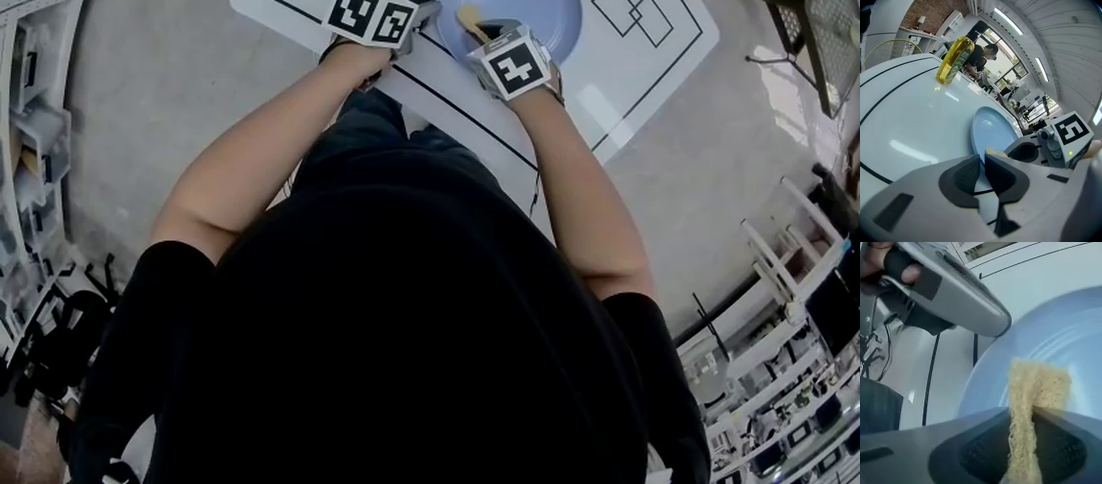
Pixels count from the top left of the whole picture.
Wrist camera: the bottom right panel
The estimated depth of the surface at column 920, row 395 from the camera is 207 millimeters.
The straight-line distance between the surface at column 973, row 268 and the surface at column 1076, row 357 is 331 millimeters.
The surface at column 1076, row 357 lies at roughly 112 millimeters from the camera.
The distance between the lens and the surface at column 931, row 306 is 104 millimeters.
